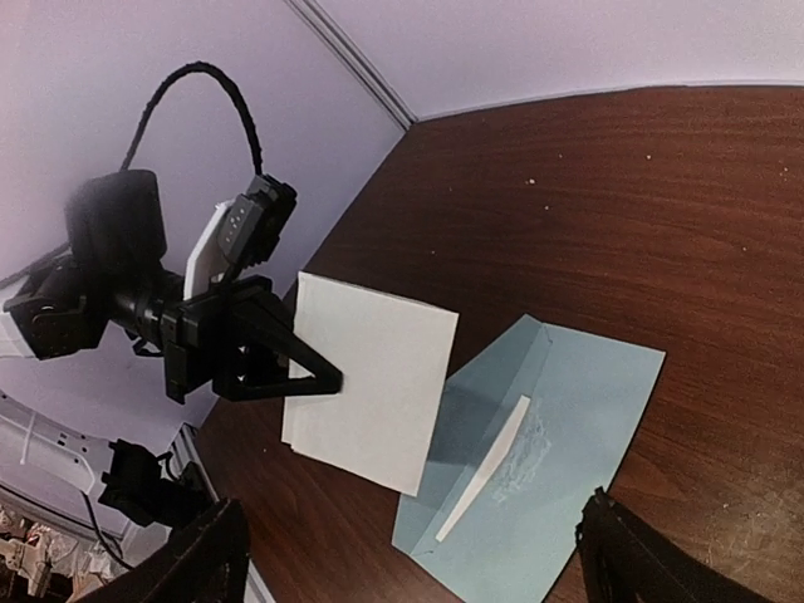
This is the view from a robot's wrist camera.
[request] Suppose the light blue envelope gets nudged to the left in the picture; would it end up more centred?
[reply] yes
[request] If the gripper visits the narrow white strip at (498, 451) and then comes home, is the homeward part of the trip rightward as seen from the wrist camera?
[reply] no
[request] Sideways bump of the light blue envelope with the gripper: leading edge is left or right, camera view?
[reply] right
